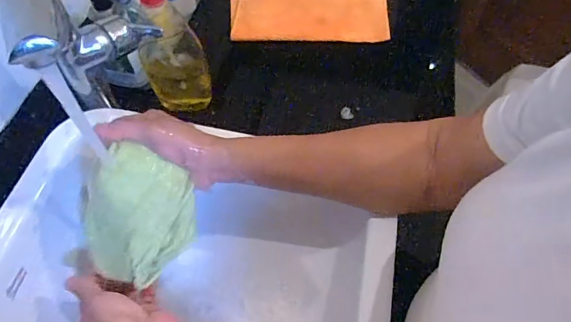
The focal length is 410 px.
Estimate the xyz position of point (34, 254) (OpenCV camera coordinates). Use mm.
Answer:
(-258, 96, 438)

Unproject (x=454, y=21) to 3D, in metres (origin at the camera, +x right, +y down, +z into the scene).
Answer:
(0.296, -0.244, 0.692)

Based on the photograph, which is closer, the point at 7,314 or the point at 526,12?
the point at 7,314

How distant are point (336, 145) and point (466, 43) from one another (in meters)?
0.456

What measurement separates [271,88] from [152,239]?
0.482 m

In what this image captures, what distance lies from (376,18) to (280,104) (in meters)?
0.251

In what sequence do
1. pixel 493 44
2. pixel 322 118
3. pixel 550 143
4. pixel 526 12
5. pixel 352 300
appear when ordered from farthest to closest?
pixel 322 118
pixel 493 44
pixel 526 12
pixel 352 300
pixel 550 143

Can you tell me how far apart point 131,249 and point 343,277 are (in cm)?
22.2

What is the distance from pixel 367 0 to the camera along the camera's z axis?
79.7 centimetres

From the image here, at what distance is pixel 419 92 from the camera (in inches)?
31.26

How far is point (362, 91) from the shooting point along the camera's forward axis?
804 millimetres

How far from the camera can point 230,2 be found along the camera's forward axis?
32.29 inches

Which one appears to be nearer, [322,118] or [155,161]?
[155,161]

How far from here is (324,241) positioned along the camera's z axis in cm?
49.3

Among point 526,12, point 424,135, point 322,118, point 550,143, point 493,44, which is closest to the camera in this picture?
point 550,143

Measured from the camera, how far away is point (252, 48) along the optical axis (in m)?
0.744

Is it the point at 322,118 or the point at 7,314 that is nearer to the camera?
the point at 7,314

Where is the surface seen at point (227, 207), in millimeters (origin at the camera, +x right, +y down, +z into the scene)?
(-74, 59, 537)

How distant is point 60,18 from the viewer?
1.370 ft

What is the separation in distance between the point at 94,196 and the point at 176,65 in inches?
10.08

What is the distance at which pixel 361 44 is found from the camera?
0.738 meters

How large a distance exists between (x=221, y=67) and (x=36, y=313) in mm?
485

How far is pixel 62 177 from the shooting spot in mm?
459
